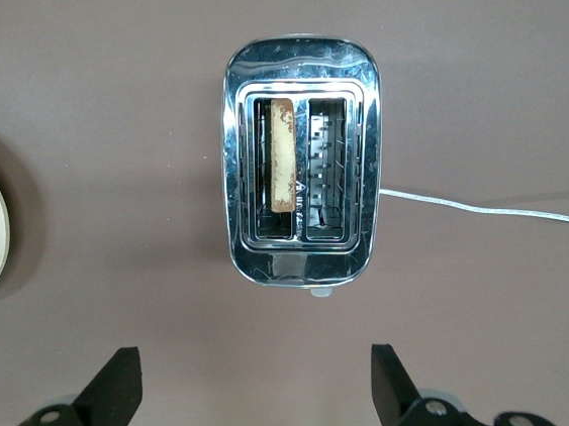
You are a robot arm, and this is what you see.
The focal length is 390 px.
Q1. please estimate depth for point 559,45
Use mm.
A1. 507mm or so.

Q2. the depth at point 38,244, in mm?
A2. About 610mm from the camera.

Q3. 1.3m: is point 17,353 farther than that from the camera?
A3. no

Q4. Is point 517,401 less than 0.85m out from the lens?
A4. yes

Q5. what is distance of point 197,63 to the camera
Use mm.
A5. I'd estimate 536mm.

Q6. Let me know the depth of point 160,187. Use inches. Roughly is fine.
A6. Roughly 23in from the viewpoint.

